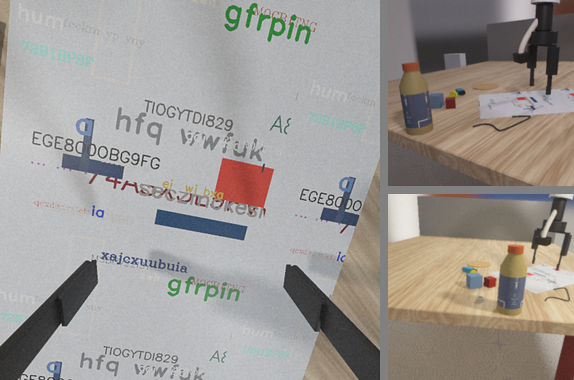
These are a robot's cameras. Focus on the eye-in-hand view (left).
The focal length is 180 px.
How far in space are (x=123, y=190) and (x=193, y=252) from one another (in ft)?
0.184

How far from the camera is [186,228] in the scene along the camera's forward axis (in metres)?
0.110

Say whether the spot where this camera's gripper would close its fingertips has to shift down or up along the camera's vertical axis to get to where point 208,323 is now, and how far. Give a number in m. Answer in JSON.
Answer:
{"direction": "down", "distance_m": 0.049}

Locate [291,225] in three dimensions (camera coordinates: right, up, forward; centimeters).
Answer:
(6.2, -2.2, 11.3)

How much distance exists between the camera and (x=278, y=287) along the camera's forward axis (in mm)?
118

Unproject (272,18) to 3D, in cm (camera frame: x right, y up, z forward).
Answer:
(4.3, 8.9, 9.5)

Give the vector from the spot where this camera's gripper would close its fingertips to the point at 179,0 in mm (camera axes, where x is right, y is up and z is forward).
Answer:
(-5, 133, 7)

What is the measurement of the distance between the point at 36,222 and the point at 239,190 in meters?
0.118

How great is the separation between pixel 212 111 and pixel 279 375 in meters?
0.182

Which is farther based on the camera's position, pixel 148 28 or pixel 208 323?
pixel 208 323

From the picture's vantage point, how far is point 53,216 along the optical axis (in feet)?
0.344

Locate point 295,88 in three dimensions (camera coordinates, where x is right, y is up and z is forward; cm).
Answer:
(5.8, 5.6, 10.1)

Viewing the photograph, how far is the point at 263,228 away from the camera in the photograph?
4.41 inches

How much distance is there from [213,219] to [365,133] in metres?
0.101

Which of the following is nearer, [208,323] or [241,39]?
[241,39]

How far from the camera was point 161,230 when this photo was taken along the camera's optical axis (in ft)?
0.358

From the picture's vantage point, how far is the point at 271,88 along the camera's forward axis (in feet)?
0.328

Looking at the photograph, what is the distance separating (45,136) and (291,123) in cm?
13.5

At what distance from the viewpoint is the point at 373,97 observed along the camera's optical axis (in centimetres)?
10.3

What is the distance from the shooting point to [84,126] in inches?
3.88

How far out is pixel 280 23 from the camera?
0.096m

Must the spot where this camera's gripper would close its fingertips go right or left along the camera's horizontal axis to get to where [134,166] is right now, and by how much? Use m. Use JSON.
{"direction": "left", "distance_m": 0.032}

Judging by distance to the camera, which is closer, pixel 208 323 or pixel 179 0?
pixel 179 0

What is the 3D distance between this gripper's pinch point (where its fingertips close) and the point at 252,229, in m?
0.048

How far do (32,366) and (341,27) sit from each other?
0.271 metres
